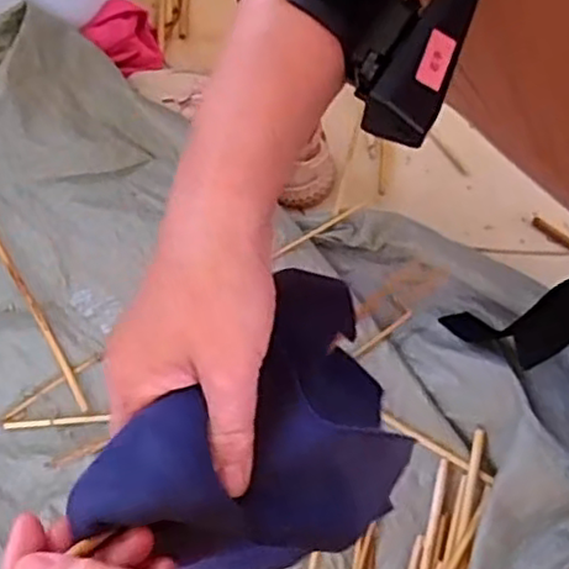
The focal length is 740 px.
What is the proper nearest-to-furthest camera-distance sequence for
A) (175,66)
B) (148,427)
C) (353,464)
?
(148,427), (353,464), (175,66)

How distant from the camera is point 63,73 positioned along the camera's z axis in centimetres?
71.8

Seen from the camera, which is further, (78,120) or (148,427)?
(78,120)

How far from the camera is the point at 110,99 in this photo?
0.723 meters

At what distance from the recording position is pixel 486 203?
0.794 metres

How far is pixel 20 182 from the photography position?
0.722 meters

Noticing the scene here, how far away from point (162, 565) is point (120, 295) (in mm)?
458

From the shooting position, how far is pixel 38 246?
71.6 cm

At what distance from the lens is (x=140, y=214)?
726mm

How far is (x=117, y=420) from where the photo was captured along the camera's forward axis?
0.306 meters

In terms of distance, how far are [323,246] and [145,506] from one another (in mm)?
485

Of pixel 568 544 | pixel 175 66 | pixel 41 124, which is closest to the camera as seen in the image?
pixel 568 544

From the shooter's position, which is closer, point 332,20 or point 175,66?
point 332,20

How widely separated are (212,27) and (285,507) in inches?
25.39

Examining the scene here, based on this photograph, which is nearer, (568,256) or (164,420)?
(164,420)

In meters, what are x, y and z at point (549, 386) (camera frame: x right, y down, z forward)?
(0.238, 0.092, 0.676)

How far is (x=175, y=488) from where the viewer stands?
28.1 centimetres

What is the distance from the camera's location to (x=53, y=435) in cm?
68.5

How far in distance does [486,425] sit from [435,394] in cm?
5.3

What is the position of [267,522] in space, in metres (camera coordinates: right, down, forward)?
(-0.007, 0.101, 0.314)

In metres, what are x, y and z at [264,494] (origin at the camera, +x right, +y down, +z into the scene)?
(-0.008, 0.088, 0.311)

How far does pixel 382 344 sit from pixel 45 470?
330 millimetres

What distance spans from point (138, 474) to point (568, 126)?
30.9 cm
